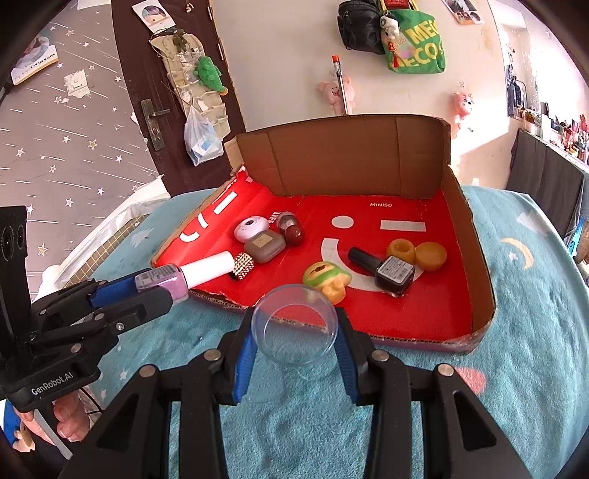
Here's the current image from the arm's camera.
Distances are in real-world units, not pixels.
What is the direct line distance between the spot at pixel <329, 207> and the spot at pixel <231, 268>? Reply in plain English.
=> Estimated: 230 mm.
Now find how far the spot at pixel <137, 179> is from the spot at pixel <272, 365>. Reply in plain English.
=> Around 856 mm.
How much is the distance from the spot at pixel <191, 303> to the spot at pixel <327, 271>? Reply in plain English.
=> Close to 183 mm.
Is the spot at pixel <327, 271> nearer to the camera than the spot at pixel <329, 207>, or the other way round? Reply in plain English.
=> The spot at pixel <327, 271>, by the look of it.
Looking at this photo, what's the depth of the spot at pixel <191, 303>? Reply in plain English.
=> Roughly 269 mm.
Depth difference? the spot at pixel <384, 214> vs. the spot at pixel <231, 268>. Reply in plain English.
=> The spot at pixel <384, 214> is farther by 142 mm.
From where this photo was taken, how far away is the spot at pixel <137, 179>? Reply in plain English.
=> The spot at pixel <137, 179> sits about 677 mm away.
